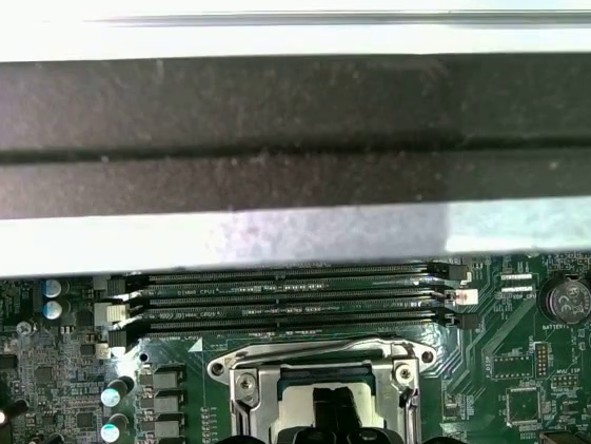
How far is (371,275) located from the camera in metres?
0.184

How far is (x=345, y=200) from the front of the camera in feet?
0.126

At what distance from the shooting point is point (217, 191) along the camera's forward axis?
38 mm

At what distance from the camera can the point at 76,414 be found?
17.9cm

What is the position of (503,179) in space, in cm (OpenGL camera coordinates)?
(2.0, 0.4, -3.9)

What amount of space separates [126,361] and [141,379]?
0.033ft

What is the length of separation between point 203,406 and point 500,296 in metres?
0.143

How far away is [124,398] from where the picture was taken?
0.179 metres

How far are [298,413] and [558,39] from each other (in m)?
0.226

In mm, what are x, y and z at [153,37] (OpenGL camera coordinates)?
(-69, 90, -206)

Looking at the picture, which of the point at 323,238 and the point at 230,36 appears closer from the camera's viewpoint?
the point at 323,238

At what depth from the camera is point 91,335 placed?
0.589 ft

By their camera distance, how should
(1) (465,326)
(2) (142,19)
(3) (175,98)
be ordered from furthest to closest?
(2) (142,19) > (1) (465,326) > (3) (175,98)

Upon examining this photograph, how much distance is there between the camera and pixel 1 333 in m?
0.179

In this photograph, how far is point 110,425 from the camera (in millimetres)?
171

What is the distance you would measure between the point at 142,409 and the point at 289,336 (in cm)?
7.1

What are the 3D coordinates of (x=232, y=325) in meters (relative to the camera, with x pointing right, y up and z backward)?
(-0.028, -0.045, -0.182)

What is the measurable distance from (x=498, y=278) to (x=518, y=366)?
0.137 ft

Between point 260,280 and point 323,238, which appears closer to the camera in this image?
point 323,238

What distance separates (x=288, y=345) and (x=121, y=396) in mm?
74

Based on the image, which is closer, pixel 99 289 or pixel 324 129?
pixel 324 129

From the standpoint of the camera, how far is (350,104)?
0.038 m

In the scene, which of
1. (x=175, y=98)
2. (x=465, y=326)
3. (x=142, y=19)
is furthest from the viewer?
(x=142, y=19)
